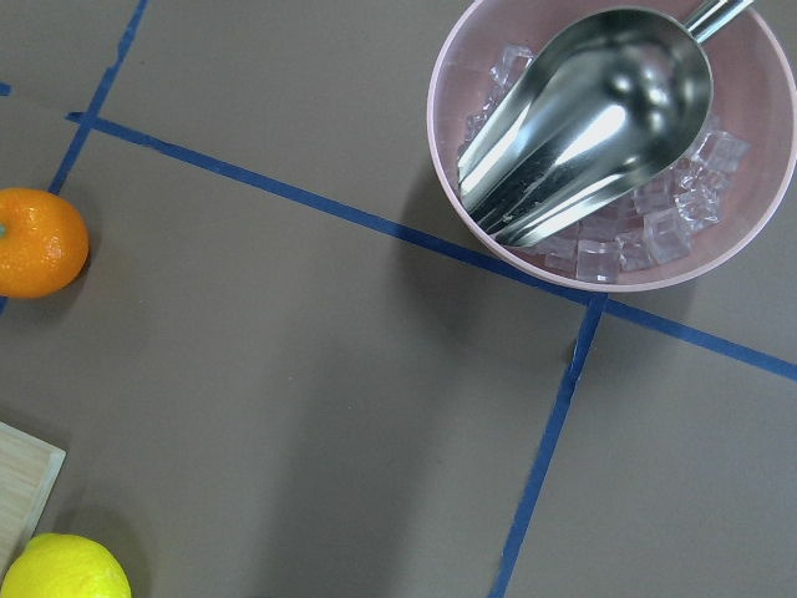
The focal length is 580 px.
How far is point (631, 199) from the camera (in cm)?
34.9
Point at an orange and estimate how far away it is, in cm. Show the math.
Position in the image: (42, 229)
Edges: (44, 191), (44, 294)
Span in pixels = 294 - 191 = 103 px
Physical span ≈ 7.1 cm
Depth = focal length * physical span / span in pixels = 580 * 7.1 / 103 = 40.0 cm
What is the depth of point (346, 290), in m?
0.41
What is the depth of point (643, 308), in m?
0.39
